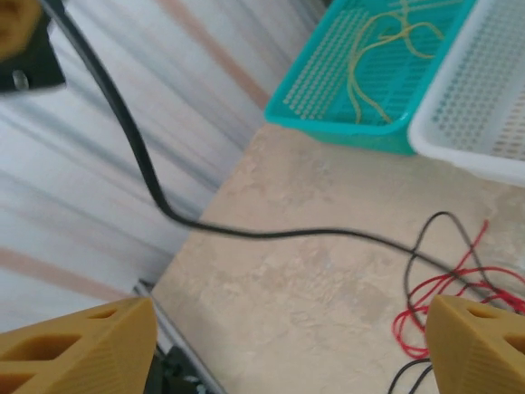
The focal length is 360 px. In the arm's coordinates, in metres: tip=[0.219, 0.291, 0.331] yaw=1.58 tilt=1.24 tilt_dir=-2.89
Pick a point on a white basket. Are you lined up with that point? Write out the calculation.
White basket: pixel (498, 115)
Going straight down, the gripper lands: below the image
Gap right in the image: about 0.101 m
Gap up in the image: about 0.309 m
Image right, in the arm's axes = (cos(yaw), sin(yaw)) = (cos(1.58), sin(1.58)) = (-0.009, 1.000)
Image up, in the arm's axes = (-sin(yaw), cos(yaw)) = (-1.000, -0.009)
Move = gap right * image right + gap up * image up = 0.101 * (-0.009, 1.000) + 0.309 * (-1.000, -0.009) = (-0.310, 0.098) m
Target = tip + move = (0.219, 0.291) + (-0.310, 0.098) = (-0.091, 0.389) m
Length of the move = sqrt((-0.310)^2 + 0.098^2) = 0.325 m
Lined up (within 0.02 m)? 0.325 >= 0.02, so no
